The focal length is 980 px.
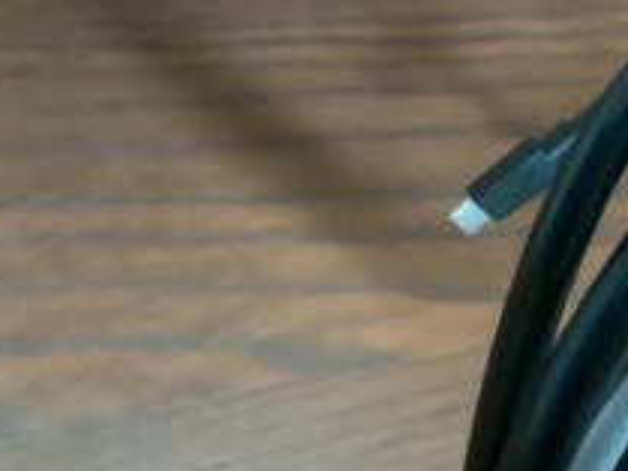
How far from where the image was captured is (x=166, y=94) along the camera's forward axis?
26.3 cm

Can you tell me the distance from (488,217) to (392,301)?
0.118 ft

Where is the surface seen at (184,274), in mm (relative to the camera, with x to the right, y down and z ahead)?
(-32, 11, 259)

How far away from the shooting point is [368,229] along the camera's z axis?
269mm

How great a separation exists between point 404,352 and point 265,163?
6.3 centimetres

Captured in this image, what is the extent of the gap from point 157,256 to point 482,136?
95 mm

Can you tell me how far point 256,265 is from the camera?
26.2 centimetres

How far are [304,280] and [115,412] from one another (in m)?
0.06

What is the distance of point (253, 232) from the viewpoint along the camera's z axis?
263 millimetres

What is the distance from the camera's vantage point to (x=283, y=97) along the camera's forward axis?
268mm

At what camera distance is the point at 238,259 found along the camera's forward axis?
262 millimetres

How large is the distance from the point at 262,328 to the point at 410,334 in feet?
0.13

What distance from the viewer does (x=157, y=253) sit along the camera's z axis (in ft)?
0.85

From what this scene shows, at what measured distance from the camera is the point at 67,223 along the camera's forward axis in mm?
255

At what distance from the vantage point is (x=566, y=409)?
0.08m

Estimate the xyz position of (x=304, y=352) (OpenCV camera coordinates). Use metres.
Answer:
(-0.002, 0.032, 0.262)

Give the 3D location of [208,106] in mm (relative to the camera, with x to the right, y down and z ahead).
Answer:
(-26, -32, 264)
